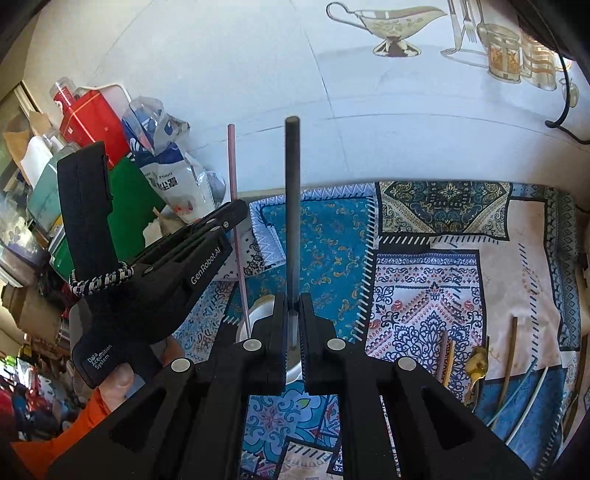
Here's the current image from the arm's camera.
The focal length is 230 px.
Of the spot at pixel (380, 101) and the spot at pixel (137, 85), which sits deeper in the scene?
the spot at pixel (137, 85)

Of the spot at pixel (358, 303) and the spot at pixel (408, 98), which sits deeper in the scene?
the spot at pixel (358, 303)

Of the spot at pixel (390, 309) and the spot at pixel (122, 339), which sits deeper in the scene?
the spot at pixel (390, 309)

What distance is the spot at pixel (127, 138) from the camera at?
about 23.9 cm

